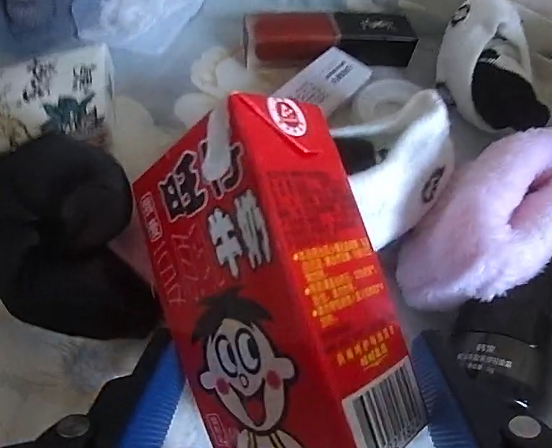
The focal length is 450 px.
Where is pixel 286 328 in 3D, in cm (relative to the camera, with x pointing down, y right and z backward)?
(2.1, 0.2, -8.6)

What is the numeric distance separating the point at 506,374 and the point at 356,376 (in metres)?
0.060

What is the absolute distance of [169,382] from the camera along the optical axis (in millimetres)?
102

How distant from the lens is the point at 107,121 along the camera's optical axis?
0.547 ft

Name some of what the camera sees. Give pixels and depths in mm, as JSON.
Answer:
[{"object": "floral packet", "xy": [49, 100], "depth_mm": 160}, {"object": "red milk carton", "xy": [274, 281], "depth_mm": 87}, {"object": "black jar", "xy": [506, 347], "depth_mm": 115}, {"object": "red lip gloss", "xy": [324, 35], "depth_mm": 190}]

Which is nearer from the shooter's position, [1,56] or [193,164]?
[193,164]

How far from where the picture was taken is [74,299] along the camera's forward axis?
0.121 meters

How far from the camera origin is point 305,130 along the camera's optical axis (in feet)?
0.336

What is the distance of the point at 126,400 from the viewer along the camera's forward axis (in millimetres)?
84

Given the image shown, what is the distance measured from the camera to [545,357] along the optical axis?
117 mm

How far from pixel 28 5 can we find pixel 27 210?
0.420 ft

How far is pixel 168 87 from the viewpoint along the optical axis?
20.5cm

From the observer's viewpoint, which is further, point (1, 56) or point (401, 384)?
point (1, 56)

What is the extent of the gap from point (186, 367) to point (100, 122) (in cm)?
10.4

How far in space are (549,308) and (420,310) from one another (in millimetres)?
46

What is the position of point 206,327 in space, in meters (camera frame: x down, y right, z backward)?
(0.024, -0.016, -0.101)

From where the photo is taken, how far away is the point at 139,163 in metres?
0.182

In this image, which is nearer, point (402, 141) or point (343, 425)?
point (343, 425)
